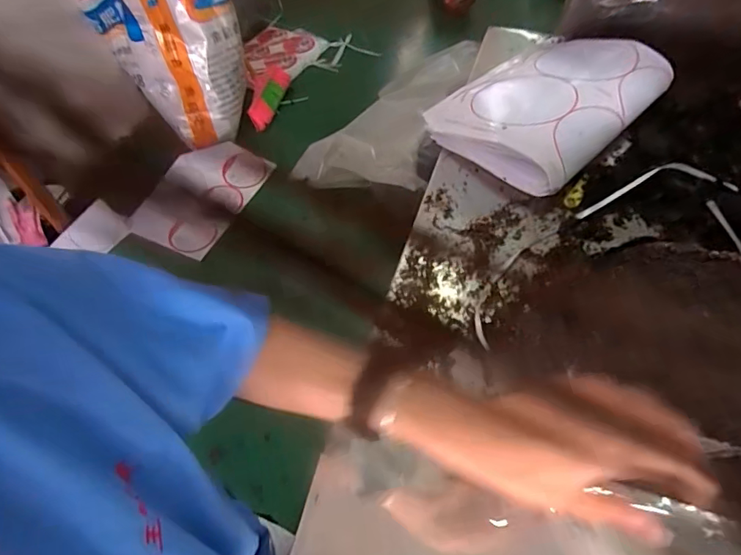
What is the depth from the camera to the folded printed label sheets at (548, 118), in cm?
74.2
